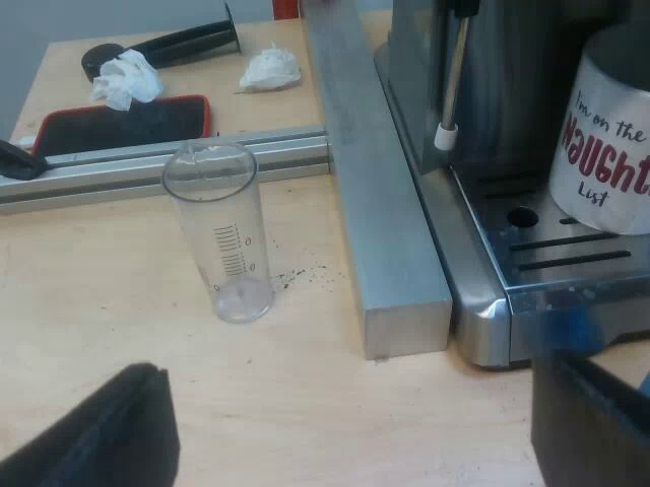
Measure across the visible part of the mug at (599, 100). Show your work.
Real size: about 10.8 cm
Opposite edges: (599, 31), (599, 228)
Size in pixels = 228 - 31 = 197 px
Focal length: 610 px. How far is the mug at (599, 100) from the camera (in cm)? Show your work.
Depth = focal length * real size / size in pixels = 610 * 10.8 / 197 = 33.4 cm
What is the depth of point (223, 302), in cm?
38.5
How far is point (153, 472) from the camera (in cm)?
10.7
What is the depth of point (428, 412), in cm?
34.9
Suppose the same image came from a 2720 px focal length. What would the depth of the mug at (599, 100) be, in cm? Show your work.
Depth = focal length * real size / size in pixels = 2720 * 10.8 / 197 = 149.1 cm
